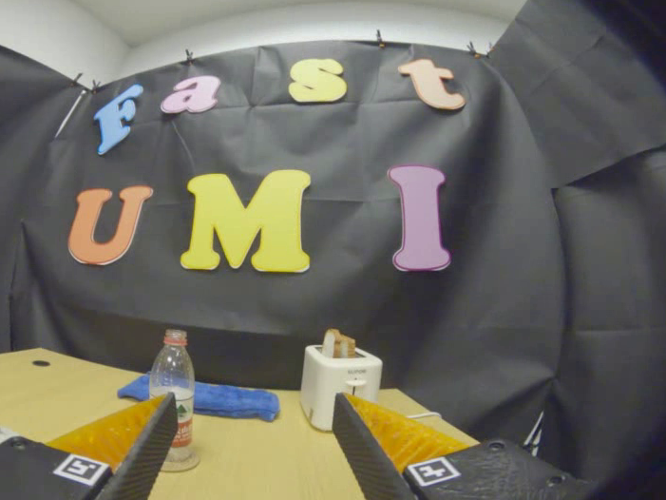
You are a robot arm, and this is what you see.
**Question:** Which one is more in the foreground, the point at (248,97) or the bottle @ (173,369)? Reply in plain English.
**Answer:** Should be the bottle @ (173,369).

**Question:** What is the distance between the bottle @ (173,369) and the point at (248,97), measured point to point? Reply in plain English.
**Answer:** Approximately 96.2 cm.

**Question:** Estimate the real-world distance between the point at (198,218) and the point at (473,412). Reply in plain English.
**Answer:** Around 97.1 cm.

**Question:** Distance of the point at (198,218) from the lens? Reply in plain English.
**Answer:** Maybe 75.9 cm.

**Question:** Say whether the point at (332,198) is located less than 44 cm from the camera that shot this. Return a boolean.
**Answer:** false

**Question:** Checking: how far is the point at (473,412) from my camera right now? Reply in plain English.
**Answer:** About 65.0 cm from the camera.

